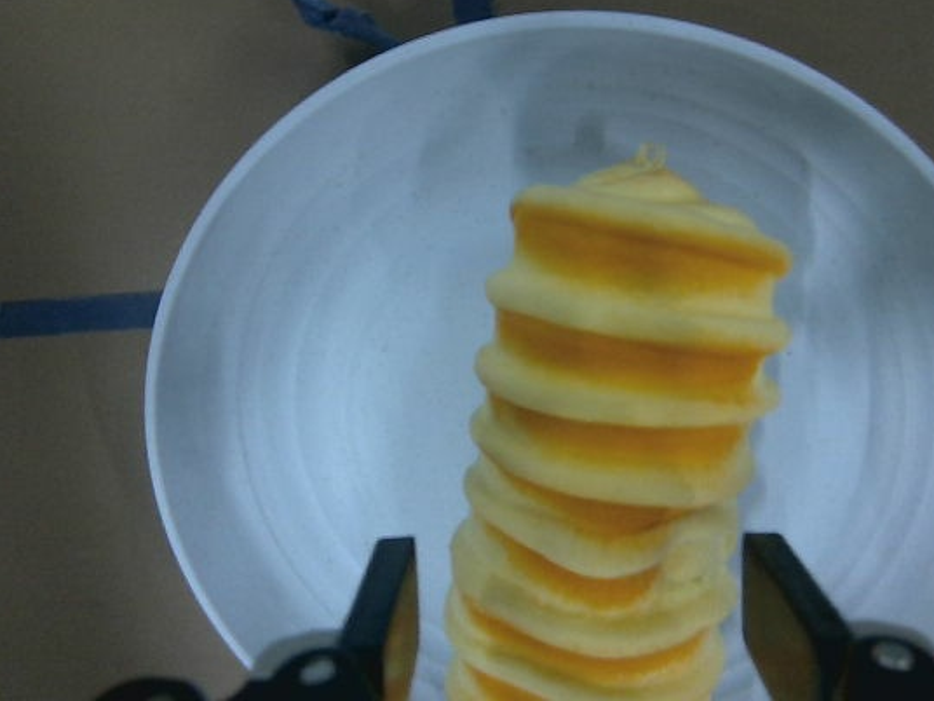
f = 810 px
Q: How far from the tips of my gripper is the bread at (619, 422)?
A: approximately 3.3 cm
